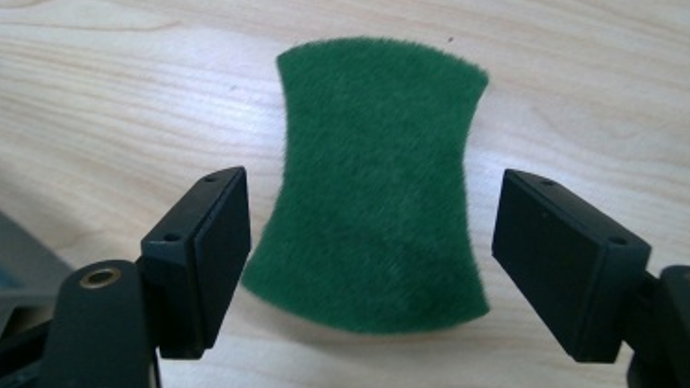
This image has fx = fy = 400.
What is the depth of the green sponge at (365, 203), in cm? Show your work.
True span ~ 9.8 cm
Edge pixels: (365, 39), (365, 331)
Span in the image = 331 - 39 = 292 px
Distance from the camera = focal length * true span / span in the image = 400 * 9.8 / 292 = 13.4 cm
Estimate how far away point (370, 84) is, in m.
0.14
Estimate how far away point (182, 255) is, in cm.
6.8
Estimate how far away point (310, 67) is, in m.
0.14
